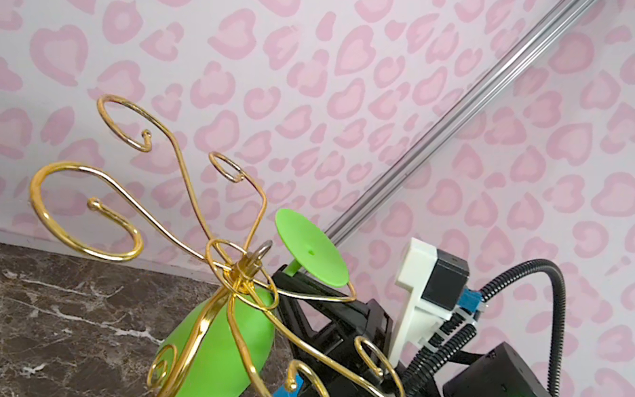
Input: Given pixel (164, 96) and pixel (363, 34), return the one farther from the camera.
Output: Pixel (363, 34).
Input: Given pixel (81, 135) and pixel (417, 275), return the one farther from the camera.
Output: Pixel (81, 135).
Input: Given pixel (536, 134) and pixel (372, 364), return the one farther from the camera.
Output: Pixel (536, 134).
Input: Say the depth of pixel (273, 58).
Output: Approximately 25.7 inches.
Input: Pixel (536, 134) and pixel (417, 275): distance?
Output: Approximately 25.9 inches.
